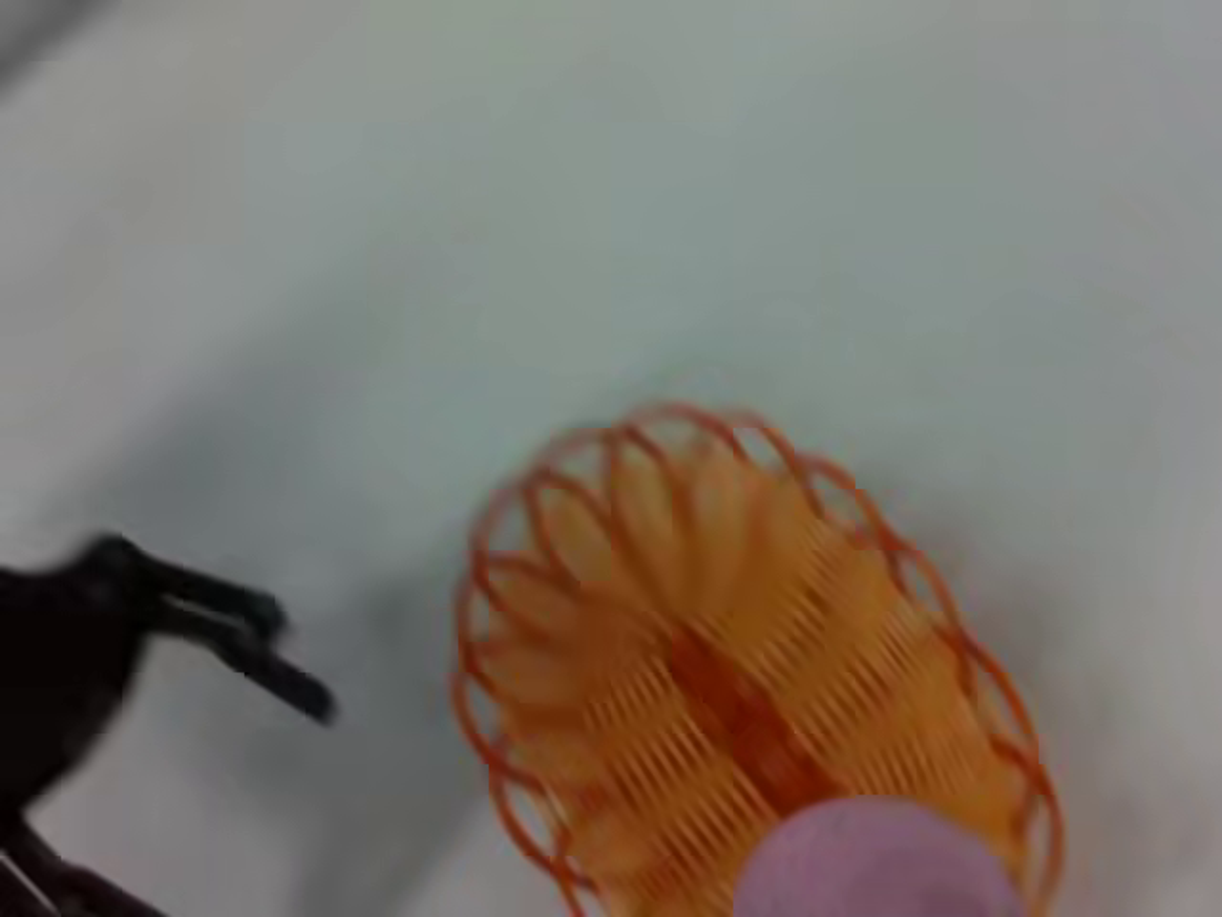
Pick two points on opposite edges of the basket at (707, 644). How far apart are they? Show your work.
True span ≈ 14.3 cm
Edge pixels: (459, 662), (993, 659)
Span in pixels = √((993 - 459)² + (662 - 659)²) = 534 px
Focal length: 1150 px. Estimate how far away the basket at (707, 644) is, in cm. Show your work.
Depth = focal length × true span / span in pixels = 1150 × 14.3 / 534 = 30.8 cm
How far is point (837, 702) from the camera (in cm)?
30.5
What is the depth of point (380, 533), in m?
0.399
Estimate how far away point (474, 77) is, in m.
0.487
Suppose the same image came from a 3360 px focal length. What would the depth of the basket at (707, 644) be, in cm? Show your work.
Depth = focal length × true span / span in pixels = 3360 × 14.3 / 534 = 90.0 cm
